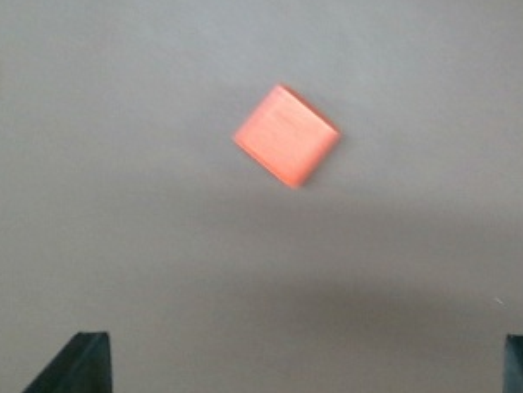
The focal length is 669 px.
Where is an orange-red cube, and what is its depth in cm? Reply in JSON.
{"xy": [288, 135], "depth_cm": 44.3}
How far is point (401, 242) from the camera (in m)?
0.492
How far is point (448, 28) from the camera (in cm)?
49.4
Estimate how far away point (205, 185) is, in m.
0.487
